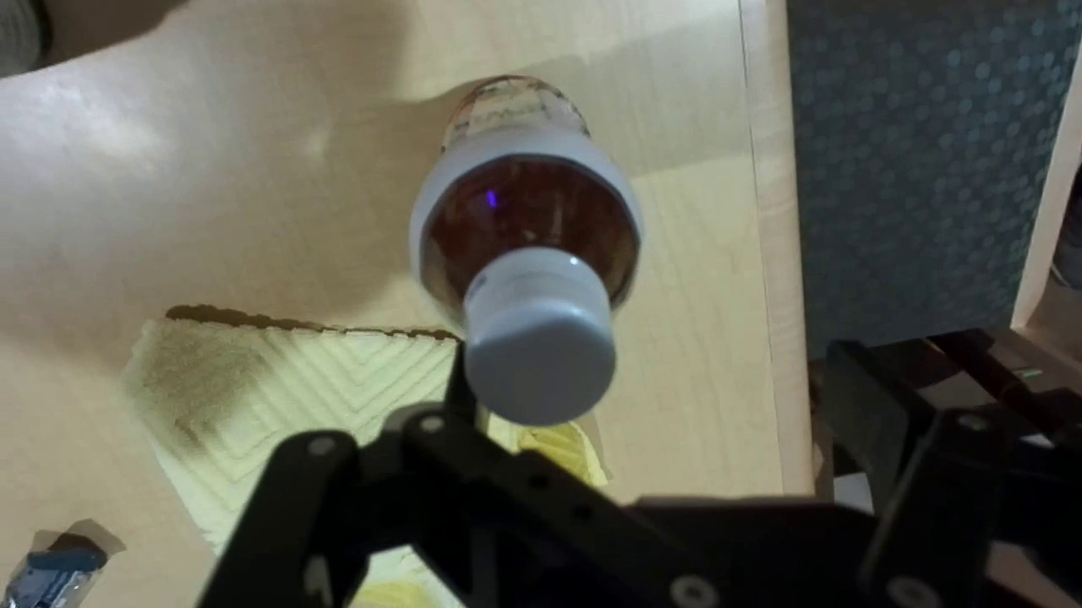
1. Planning a pinch grasp: is the cap narrower than the 0.51 inches finger gap? Reply YES or NO.
NO
2. What's the z-distance of the cap from the camera in inches?
5.2
3. What's the camera depth reading for the table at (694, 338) in inches?
14.5
4. At what distance from the camera does the yellow cloth appear in inches?
13.2
